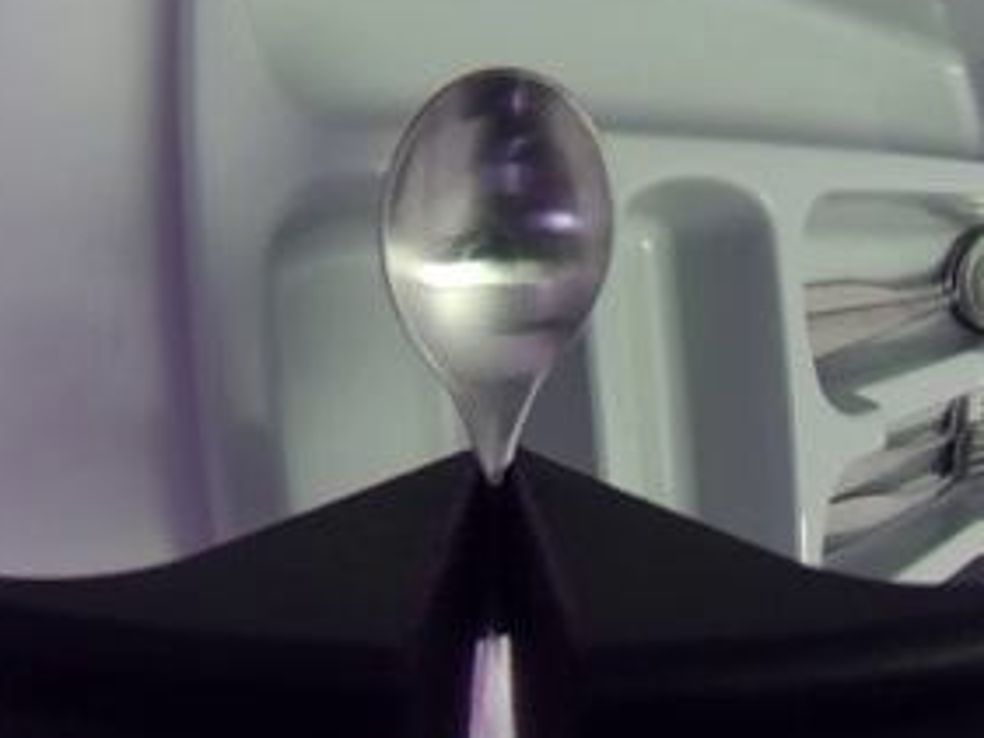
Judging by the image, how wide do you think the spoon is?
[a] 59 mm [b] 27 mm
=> [b]
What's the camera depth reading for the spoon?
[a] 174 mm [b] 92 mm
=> [b]
